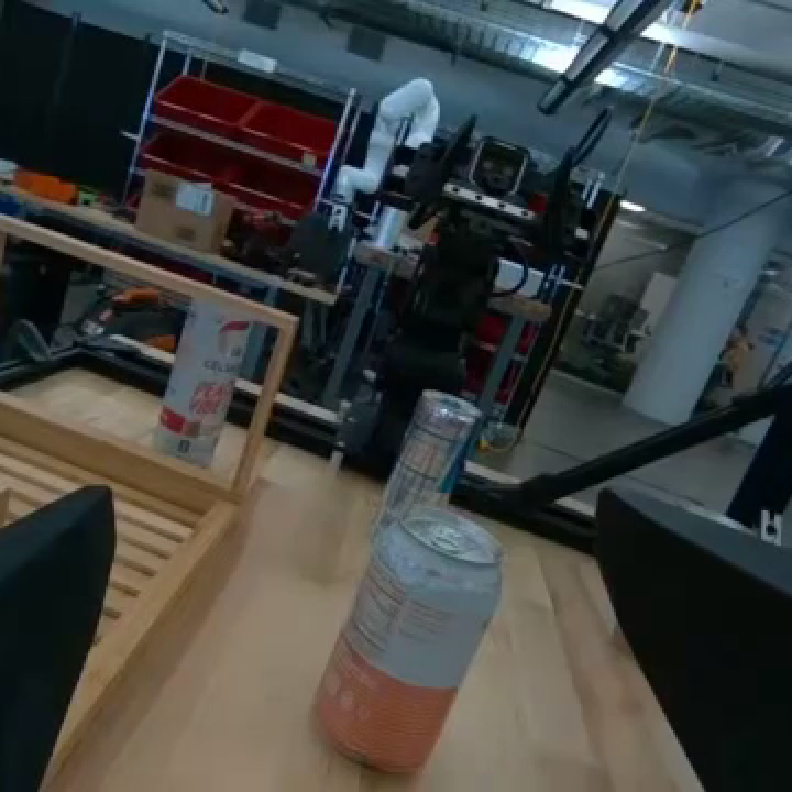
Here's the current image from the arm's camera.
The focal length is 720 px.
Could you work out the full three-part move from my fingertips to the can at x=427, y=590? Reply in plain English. Using the gripper's own axes, the move from the fingertips to the can at x=427, y=590 is 1.8 in to the right, 5.3 in down and 7.0 in forward.
